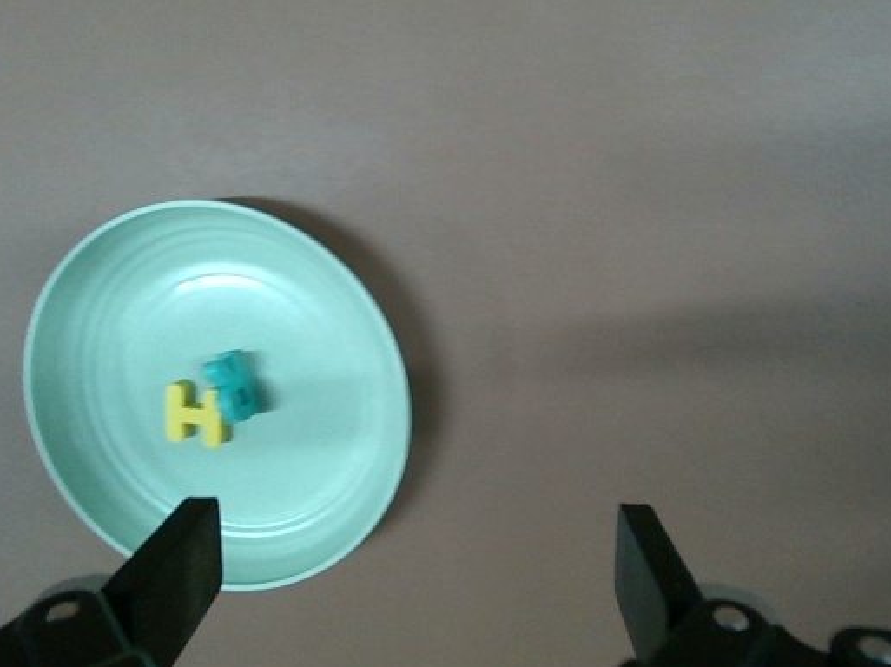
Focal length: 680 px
<question>If this photo were printed as a transparency, would the teal letter at (233,386) appear on the right or left when viewed face-down?
a. left b. right</question>
<answer>b.</answer>
<question>If you had to point to where the mint green plate at (129,327) isn't, would you point left or right of centre?
a. right b. left</question>
<answer>a.</answer>
<question>Reading the camera's view from left to right, is the gripper reached before the teal letter at (233,386)?
a. yes b. no</question>
<answer>b.</answer>
